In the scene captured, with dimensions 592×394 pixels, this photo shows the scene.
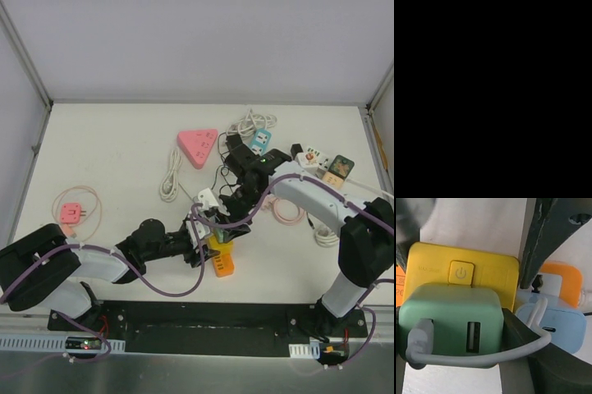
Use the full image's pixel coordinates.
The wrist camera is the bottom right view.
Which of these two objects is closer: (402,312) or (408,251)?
(402,312)

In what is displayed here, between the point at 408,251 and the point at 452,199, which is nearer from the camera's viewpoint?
the point at 408,251

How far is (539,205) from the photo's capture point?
0.425 feet

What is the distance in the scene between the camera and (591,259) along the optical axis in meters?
0.252

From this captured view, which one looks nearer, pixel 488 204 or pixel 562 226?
pixel 562 226

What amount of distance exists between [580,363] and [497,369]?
7.39 inches

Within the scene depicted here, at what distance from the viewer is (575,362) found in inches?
3.40

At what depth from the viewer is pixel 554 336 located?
182mm

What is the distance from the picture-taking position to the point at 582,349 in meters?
0.265

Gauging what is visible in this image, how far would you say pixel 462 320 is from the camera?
0.118m

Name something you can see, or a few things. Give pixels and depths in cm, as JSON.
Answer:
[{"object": "green plug", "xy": [452, 322], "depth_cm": 11.7}, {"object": "yellow socket", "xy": [462, 271], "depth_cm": 15.8}]

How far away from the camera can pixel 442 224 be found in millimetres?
242

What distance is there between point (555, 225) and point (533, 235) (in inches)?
0.73

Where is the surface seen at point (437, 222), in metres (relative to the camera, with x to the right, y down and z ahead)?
(-0.045, -0.059, 0.241)

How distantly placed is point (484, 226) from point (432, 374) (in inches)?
5.24

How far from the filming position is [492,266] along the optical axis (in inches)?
6.32

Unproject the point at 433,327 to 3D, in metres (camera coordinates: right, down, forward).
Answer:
(-0.023, 0.012, 0.117)
